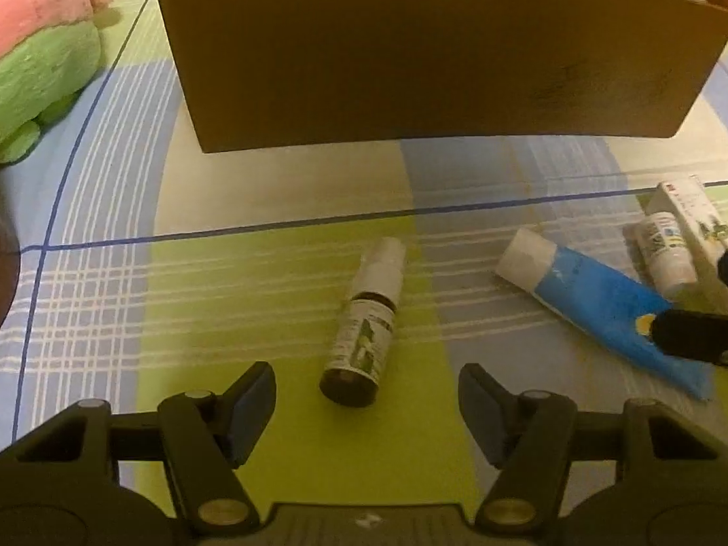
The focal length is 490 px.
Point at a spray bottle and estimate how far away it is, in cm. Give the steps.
Location: (364, 327)
Opposite edges: (340, 313), (394, 329)
Size in the image = sqrt((394 - 340)^2 + (329 - 313)^2) = 56 px
Actual size: about 2.4 cm
Depth = focal length * actual size / size in the image = 490 * 2.4 / 56 = 21.0 cm
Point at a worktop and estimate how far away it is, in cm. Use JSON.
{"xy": [119, 258], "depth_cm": 24.5}
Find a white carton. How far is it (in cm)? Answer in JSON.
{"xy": [708, 232], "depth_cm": 23.7}
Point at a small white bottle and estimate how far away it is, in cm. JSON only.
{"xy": [662, 254], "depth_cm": 23.1}
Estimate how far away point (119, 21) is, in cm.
37.7
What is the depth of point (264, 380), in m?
0.123
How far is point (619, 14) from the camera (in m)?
0.219
